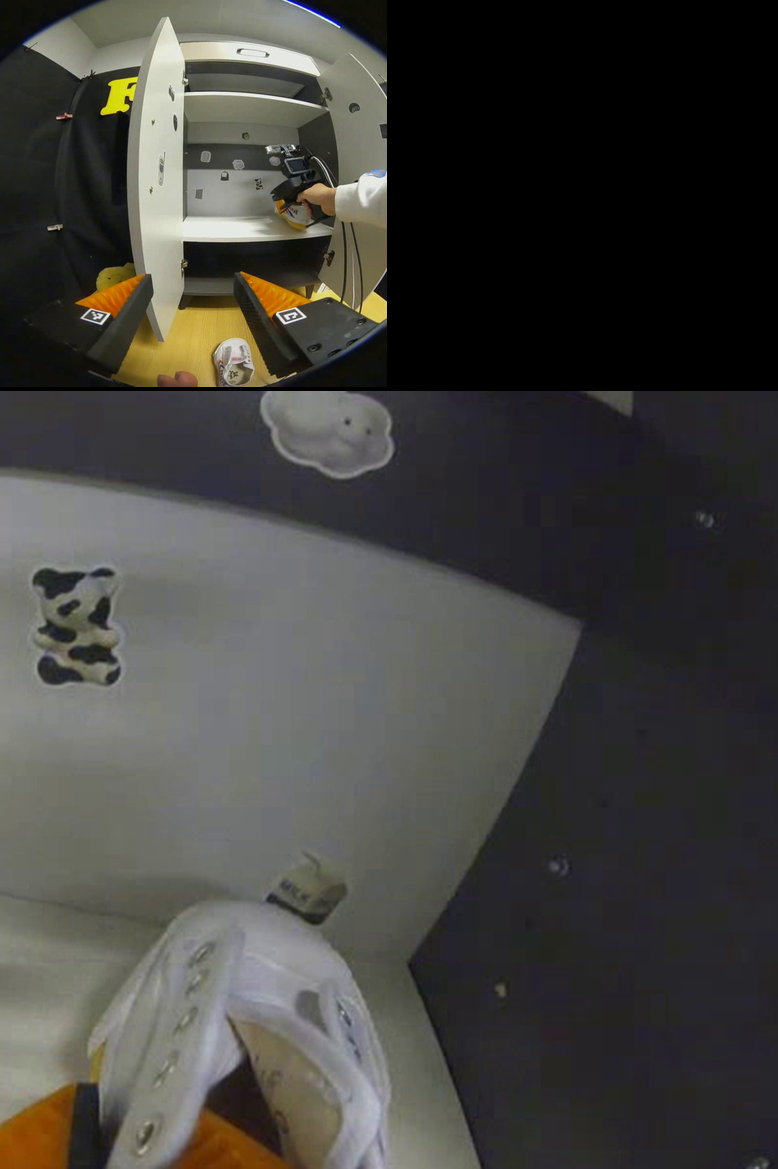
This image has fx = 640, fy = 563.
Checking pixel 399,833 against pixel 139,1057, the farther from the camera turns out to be pixel 399,833.
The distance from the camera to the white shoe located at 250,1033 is 12.7 centimeters.
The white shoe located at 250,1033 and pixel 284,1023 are 0.8 centimeters apart.
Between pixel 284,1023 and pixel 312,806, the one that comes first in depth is pixel 284,1023.
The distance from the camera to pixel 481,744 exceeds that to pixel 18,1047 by 10.8 centimeters.
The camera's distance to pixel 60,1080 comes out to 16.6 centimeters.
